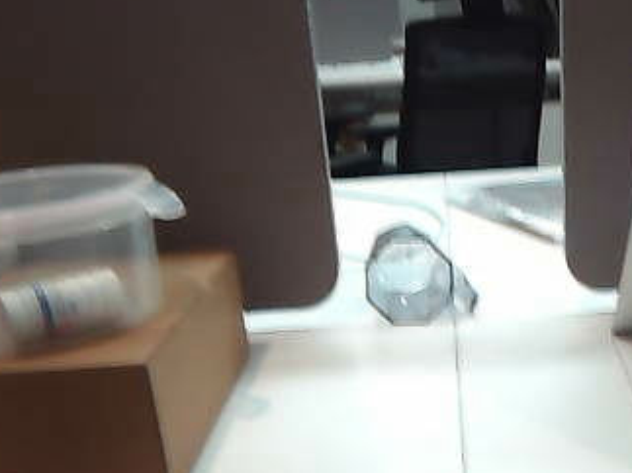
Measured in 3D, the distance from the surface at 118,59 to the surface at 265,133 is 0.120 meters.
Measured in 3D, the distance from the surface at 435,339 to the surface at 452,67 is 2.429 meters.
Measured in 3D, the distance from the surface at 286,409 to the surface at 32,415 is 0.180 meters.
The distance from the camera to the surface at 261,59 is 0.729 meters.
Compared with the surface at 32,415, the surface at 452,67 is farther from the lens by 2.531 meters.
In terms of distance to the camera, between the surface at 286,409 and the surface at 435,339 the larger belongs to the surface at 435,339.
